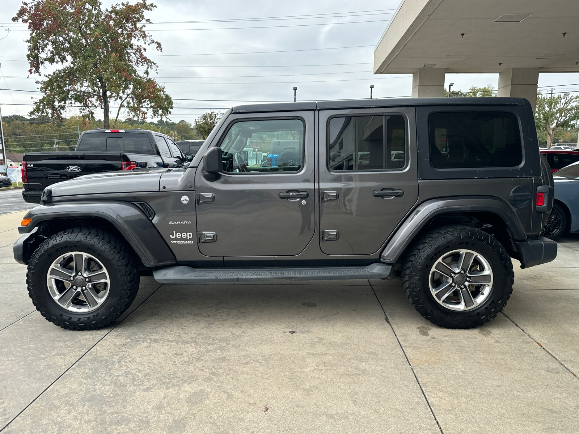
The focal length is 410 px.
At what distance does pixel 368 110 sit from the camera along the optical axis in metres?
3.65

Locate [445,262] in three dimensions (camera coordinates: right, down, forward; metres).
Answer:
(1.39, 0.41, 3.68)

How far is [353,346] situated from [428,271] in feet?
3.05

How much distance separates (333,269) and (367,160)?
1026 millimetres

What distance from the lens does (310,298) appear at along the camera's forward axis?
4.45 metres

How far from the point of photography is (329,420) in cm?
239

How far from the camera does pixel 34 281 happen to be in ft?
11.6

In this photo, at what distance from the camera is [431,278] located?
363 centimetres

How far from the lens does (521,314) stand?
13.0 ft

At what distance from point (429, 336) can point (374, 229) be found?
102cm

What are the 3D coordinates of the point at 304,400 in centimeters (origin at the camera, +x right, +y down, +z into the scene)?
(9, 115, 260)

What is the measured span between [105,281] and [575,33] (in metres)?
13.8

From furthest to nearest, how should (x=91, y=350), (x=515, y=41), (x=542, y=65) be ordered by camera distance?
(x=542, y=65) > (x=515, y=41) > (x=91, y=350)

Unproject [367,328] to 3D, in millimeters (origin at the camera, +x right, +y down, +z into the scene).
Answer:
(691, 992, 3658)

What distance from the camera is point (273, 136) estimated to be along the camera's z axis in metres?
3.72

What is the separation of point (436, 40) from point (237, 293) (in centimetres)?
1092

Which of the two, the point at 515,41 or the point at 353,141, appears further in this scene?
the point at 515,41

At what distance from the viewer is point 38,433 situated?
231cm

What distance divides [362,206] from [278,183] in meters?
0.76

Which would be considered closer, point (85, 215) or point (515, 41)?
point (85, 215)

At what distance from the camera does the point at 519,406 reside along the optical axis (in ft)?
8.20

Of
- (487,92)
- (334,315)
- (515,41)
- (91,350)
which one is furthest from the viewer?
(487,92)

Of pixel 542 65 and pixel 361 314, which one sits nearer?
pixel 361 314
